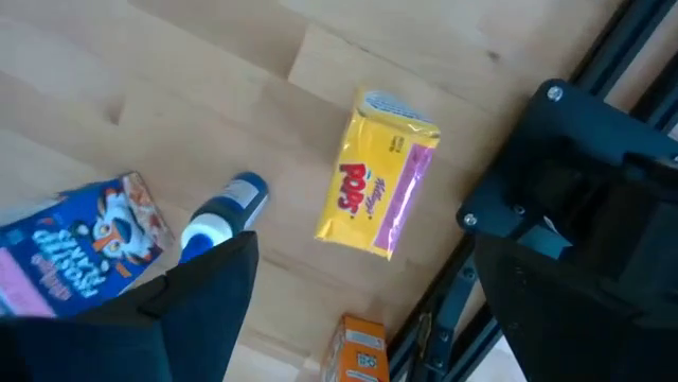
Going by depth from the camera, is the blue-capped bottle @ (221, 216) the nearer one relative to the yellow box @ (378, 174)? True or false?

false

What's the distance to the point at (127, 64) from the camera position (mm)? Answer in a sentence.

The picture puts the point at (127, 64) at a depth of 270mm.

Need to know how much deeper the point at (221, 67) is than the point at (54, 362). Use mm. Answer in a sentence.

In this image, the point at (221, 67) is behind the point at (54, 362) by roughly 228mm.

